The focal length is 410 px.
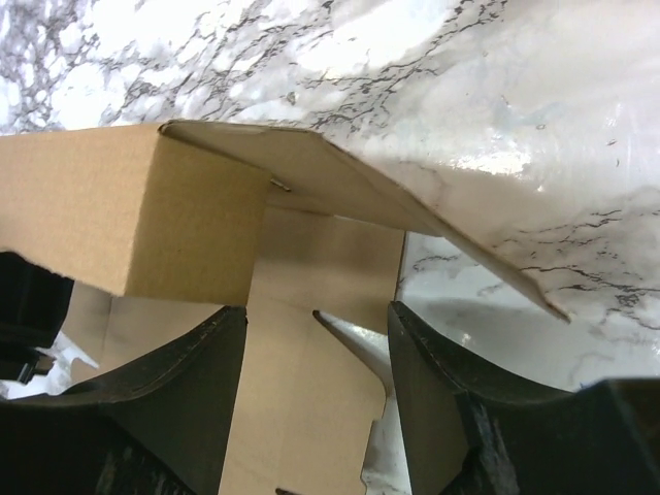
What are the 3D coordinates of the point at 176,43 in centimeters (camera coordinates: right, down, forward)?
(-9.4, -12.4, 24.1)

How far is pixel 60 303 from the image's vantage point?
0.243m

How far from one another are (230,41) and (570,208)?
18.4 centimetres

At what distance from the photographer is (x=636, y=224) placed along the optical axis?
0.401 ft

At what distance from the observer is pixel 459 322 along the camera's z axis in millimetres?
158

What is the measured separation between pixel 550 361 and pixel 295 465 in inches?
5.07

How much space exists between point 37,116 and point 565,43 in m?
0.427

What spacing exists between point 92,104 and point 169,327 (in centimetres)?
18.7

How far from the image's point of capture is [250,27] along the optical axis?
206mm

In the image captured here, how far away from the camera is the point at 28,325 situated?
0.227 meters

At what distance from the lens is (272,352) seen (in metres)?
0.211

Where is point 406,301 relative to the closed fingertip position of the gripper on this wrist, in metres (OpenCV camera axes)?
(0.037, 0.002, 0.022)

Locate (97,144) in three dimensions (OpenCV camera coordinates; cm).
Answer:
(-7.8, -3.5, 13.3)

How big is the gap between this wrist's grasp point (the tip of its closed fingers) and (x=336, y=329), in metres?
0.047

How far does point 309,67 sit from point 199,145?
90mm

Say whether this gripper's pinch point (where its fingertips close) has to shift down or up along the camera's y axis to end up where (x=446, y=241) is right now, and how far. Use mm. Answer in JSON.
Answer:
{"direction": "up", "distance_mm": 23}

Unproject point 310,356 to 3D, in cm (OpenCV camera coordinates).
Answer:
(-1.1, 5.2, 19.8)

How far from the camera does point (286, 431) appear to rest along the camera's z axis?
0.675ft

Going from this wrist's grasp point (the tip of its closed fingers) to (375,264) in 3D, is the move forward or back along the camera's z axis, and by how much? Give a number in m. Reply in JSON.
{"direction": "forward", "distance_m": 0.028}

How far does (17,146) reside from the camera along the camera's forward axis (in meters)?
0.179

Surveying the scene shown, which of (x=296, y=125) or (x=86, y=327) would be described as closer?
(x=296, y=125)

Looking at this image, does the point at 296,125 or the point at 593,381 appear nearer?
the point at 593,381

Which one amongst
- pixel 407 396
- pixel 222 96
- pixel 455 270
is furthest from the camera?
pixel 222 96

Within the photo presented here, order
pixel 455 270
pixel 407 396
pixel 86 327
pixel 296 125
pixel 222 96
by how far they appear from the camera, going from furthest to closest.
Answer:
pixel 86 327, pixel 222 96, pixel 296 125, pixel 455 270, pixel 407 396

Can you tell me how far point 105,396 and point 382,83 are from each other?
0.149 metres

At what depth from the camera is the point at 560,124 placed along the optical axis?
0.131 meters

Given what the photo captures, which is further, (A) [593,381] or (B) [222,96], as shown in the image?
(B) [222,96]
